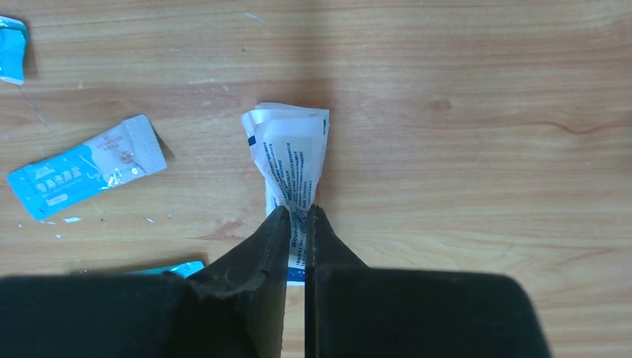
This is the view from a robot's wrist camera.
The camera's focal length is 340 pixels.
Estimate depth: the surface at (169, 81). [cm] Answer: 13.2
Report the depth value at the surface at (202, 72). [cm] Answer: 13.1
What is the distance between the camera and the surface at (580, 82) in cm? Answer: 13.3
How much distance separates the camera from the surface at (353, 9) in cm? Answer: 12.2
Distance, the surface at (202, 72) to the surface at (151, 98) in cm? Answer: 2.4
